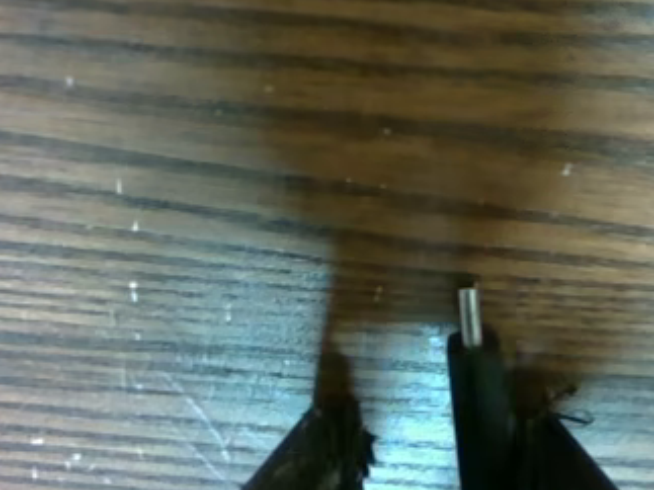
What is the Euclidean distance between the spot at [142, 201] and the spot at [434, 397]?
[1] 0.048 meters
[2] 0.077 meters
[1]
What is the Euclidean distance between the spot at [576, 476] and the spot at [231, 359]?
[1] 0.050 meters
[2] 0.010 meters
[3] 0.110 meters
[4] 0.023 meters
[1]
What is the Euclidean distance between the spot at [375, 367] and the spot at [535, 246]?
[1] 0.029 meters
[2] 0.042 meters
[1]
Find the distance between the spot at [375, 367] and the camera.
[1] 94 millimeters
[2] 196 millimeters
[1]
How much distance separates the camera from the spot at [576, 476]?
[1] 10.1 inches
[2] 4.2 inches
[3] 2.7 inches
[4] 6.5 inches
[3]
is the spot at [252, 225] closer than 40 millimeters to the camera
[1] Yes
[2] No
[2]
